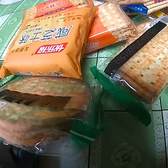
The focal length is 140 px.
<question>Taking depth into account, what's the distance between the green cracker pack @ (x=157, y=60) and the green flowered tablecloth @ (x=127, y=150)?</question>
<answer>71 mm</answer>
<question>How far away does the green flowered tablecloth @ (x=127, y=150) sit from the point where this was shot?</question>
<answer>95 mm</answer>
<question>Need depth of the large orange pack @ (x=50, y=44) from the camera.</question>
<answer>106 mm</answer>
